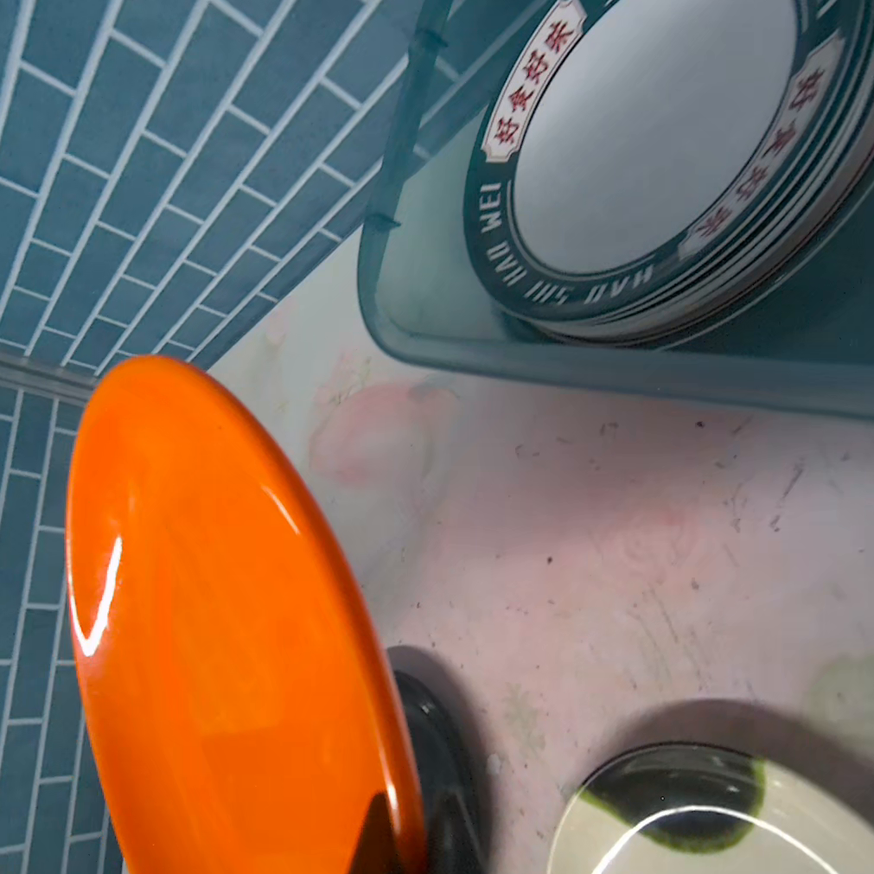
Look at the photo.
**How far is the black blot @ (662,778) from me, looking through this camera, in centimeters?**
23.2

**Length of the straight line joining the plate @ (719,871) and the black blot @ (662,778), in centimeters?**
3.5

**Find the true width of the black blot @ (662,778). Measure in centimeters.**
4.2

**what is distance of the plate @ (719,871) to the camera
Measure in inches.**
8.8

